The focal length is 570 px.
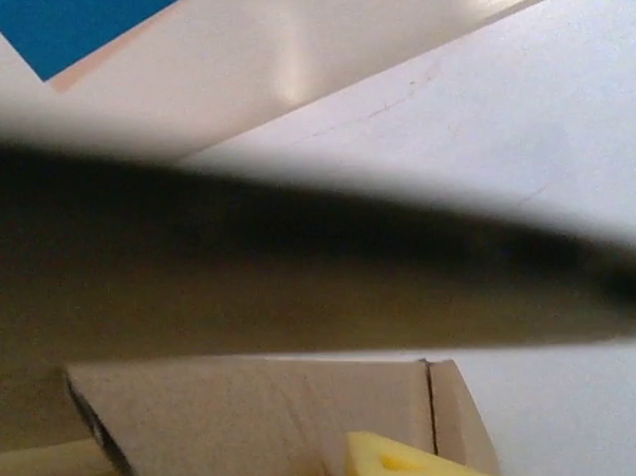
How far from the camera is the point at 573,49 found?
37.3 cm

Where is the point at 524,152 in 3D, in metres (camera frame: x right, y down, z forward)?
(0.115, -0.047, 0.322)

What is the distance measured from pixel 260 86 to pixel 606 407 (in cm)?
40.9

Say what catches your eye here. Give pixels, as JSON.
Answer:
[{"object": "cardboard wall", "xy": [264, 472]}]

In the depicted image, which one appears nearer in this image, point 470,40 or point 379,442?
point 379,442

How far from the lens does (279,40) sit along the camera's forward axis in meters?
0.50

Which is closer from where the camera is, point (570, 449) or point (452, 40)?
point (570, 449)

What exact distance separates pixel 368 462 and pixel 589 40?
1.219ft

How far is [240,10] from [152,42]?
0.283ft

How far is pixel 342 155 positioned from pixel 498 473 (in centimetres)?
26.5

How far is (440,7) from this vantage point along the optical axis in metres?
0.47

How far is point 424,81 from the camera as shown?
44.0 centimetres

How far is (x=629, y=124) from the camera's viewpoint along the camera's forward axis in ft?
0.98

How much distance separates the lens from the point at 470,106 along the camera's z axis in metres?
0.38

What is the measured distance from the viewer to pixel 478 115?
0.37 meters

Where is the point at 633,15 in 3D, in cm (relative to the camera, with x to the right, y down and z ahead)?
(19.9, -14.1, 36.8)

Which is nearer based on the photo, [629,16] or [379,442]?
[379,442]

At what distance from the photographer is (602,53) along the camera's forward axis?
0.35 metres
